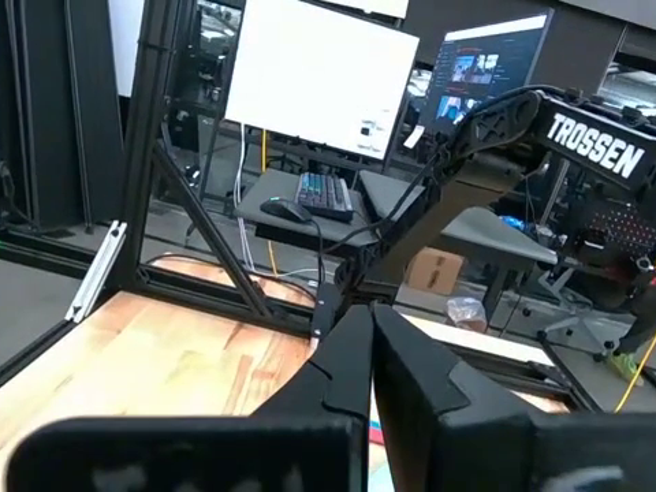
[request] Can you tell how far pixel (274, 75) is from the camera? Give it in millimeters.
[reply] 2899
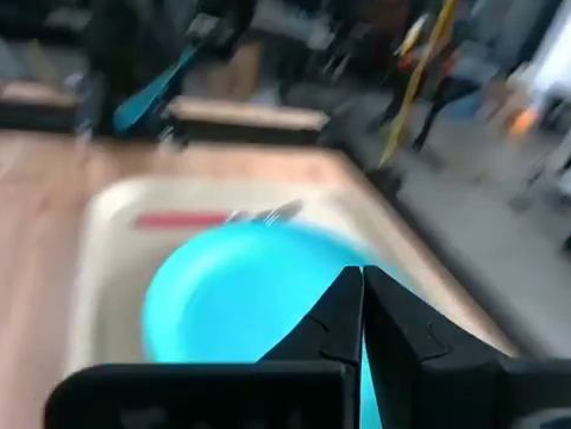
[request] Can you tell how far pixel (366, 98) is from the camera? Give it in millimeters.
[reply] 3558
